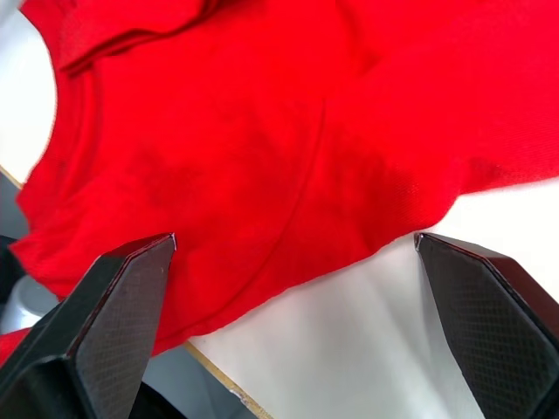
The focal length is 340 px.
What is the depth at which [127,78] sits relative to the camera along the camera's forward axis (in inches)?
5.95

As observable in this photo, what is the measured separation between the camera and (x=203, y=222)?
0.114m

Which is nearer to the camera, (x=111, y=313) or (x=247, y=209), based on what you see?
(x=111, y=313)

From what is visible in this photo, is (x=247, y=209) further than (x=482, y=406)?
Yes

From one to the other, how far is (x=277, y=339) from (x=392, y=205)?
5.7 cm

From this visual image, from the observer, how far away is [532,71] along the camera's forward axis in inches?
3.59

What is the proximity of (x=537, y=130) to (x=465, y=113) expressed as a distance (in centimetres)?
1.8

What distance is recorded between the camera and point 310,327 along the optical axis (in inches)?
4.32

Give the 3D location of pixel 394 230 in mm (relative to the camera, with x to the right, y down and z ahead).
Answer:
(32, 6, 96)

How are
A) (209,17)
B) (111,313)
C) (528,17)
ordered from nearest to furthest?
(111,313), (528,17), (209,17)

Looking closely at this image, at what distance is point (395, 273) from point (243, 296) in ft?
0.156

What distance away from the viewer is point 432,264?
0.299 ft

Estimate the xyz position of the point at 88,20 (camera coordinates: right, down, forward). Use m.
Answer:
(-0.090, -0.087, 0.158)

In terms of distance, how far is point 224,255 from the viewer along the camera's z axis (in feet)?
0.360

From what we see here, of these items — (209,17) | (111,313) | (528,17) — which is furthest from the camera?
(209,17)

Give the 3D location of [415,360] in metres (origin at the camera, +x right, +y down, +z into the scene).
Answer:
(0.039, 0.045, 0.100)

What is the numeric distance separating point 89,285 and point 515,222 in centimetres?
10.5

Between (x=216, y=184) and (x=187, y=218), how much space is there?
1.5 cm

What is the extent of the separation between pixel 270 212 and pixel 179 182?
3.5 cm

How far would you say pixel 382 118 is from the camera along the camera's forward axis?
100 mm

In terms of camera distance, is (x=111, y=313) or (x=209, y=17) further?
(x=209, y=17)

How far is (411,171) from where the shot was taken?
3.62 inches

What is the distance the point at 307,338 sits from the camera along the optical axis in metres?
0.110
